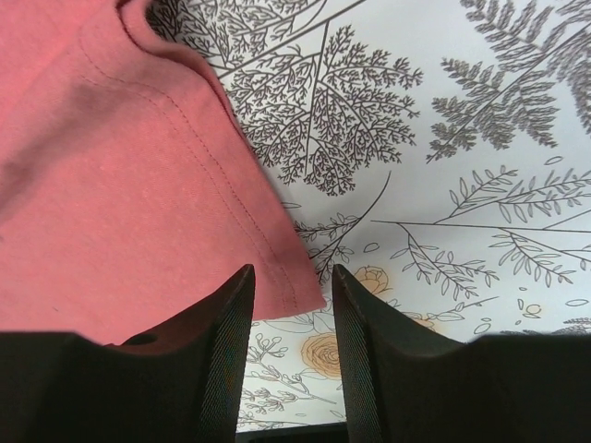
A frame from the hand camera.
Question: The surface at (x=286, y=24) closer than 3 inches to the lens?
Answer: Nope.

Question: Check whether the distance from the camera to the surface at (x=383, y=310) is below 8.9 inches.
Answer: Yep.

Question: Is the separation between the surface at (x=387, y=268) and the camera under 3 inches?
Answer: Nope.

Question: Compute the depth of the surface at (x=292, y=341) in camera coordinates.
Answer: Approx. 7.7 inches.

